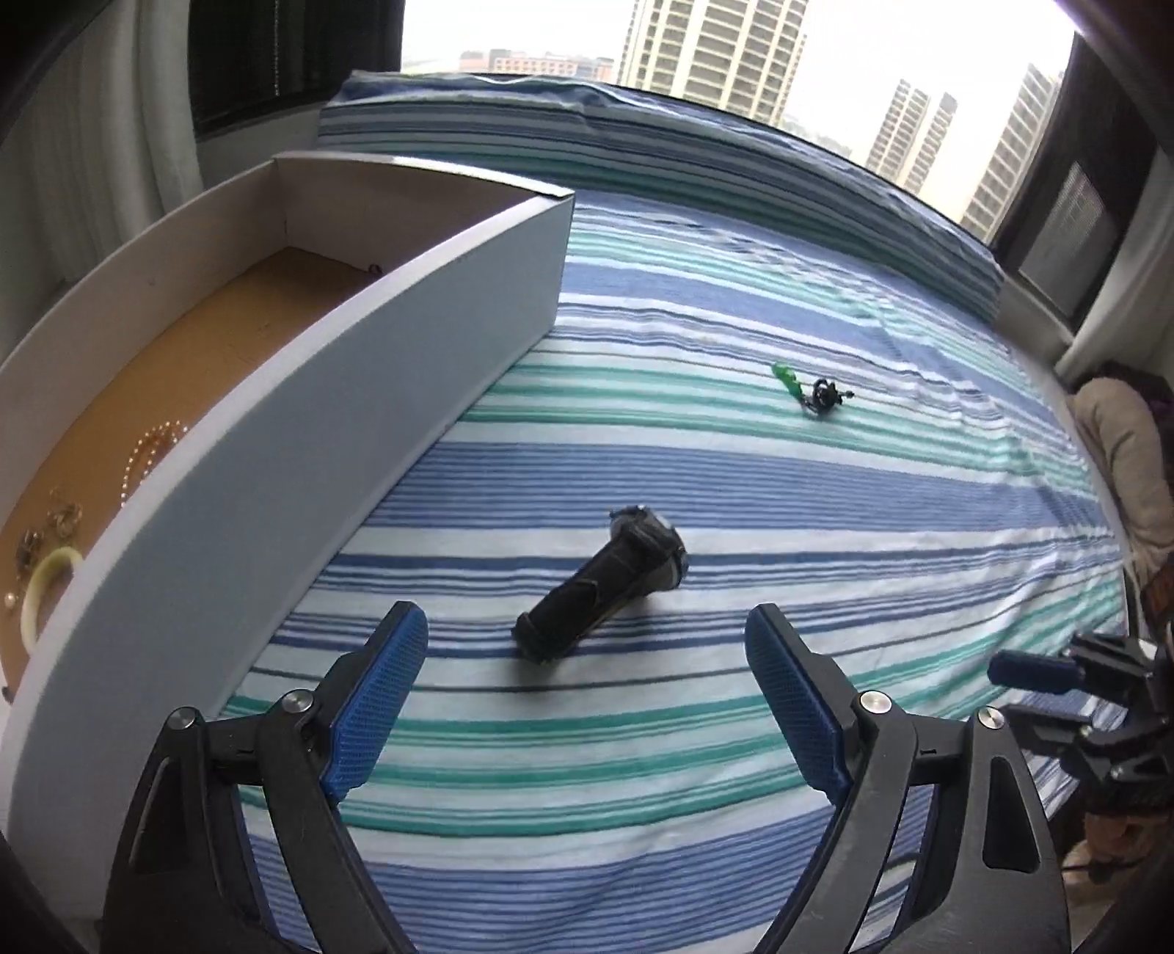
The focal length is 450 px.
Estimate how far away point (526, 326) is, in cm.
25.9
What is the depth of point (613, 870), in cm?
12.9
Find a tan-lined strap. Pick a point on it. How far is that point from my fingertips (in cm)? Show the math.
Where the fingertips would meet: pixel (581, 603), depth ≈ 13.1 cm
Tan-lined strap: pixel (604, 583), depth ≈ 16.0 cm
Forward = object depth - fingertip depth = 16.0 - 13.1 = 2.9 cm
Right of the fingertips ≈ 0.8 cm
Down from the fingertips ≈ 0.0 cm
Straight-line distance = sqrt(forward^2 + right^2 + down^2) = sqrt(2.9^2 + 0.8^2 + 0.0^2) = 3.0 cm
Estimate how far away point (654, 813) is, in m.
0.145
